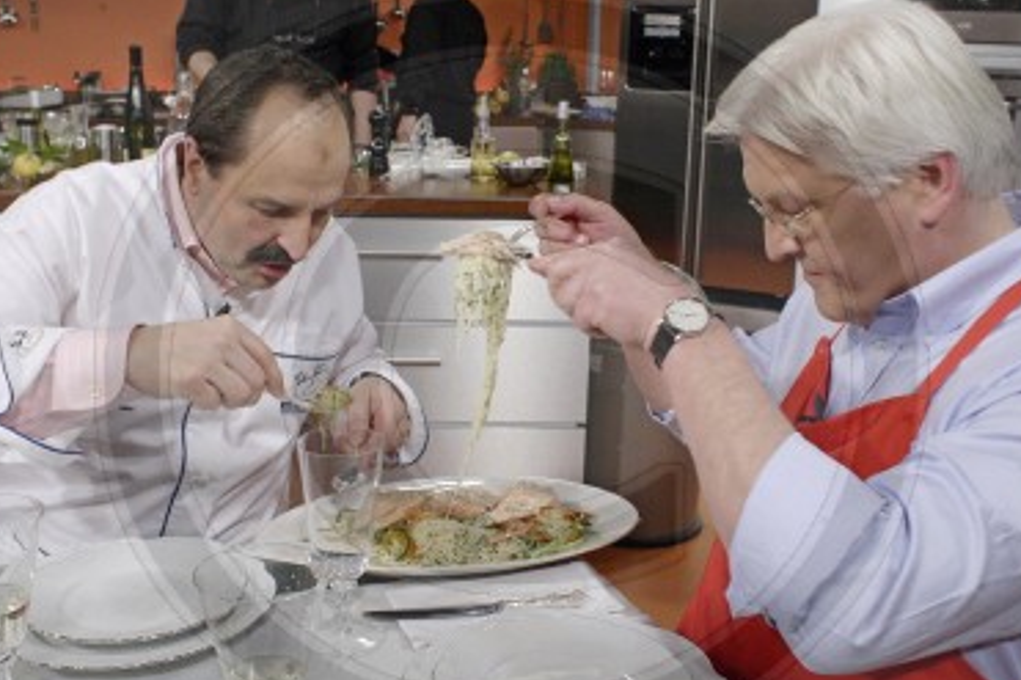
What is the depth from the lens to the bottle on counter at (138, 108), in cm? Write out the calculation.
Edges: (134, 43), (140, 158)
True size across the line of sight ≈ 25.6 cm
Size in the image = √((140 − 134)² + (158 − 43)²) = 115 px
Focal length ≈ 1150 px
Distance = focal length × true size / size in the image = 1150 × 25.6 / 115 = 256.0 cm
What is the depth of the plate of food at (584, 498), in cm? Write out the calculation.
Edges: (262, 529), (635, 527)
True size across the line of sight ≈ 31.5 cm
Size in the image = √((635 − 262)² + (529 − 527)²) = 373 px
Distance = focal length × true size / size in the image = 1150 × 31.5 / 373 = 97.1 cm
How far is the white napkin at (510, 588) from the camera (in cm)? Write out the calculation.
Edges: (398, 626), (627, 600)
True size across the line of sight ≈ 20.6 cm
Size in the image = √((627 − 398)² + (626 − 600)²) = 230 px
Distance = focal length × true size / size in the image = 1150 × 20.6 / 230 = 103.0 cm
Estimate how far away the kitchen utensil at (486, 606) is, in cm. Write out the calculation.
Edges: (364, 616), (584, 595)
True size across the line of sight ≈ 19.0 cm
Size in the image = √((584 − 364)² + (616 − 595)²) = 221 px
Distance = focal length × true size / size in the image = 1150 × 19.0 / 221 = 98.9 cm
